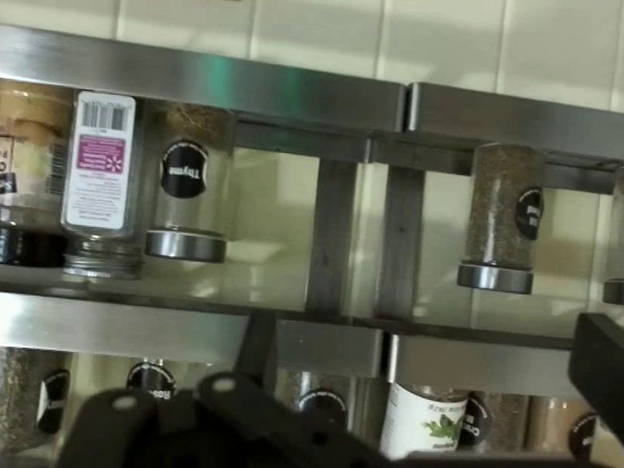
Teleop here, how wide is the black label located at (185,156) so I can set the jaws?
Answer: 2.3cm
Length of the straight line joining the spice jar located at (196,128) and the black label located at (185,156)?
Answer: 1.6cm
